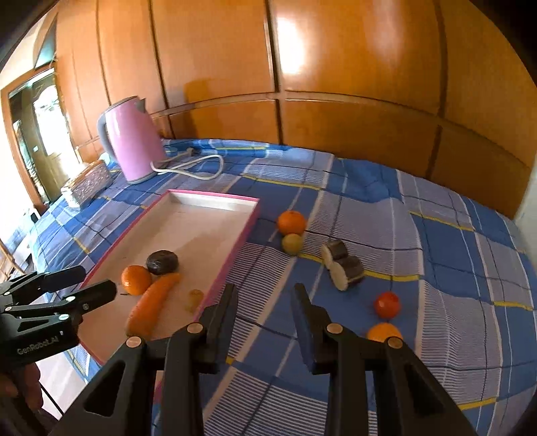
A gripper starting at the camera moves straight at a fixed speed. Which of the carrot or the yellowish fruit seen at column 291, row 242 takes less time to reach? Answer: the carrot
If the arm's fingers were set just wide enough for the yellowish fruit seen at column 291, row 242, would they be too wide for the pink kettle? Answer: no
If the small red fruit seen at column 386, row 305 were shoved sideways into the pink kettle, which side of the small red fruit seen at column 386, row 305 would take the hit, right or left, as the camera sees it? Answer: left
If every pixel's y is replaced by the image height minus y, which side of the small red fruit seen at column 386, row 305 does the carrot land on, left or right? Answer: left
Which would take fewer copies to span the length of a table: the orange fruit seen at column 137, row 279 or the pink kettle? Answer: the pink kettle
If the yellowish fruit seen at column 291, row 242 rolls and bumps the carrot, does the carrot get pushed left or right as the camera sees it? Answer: left
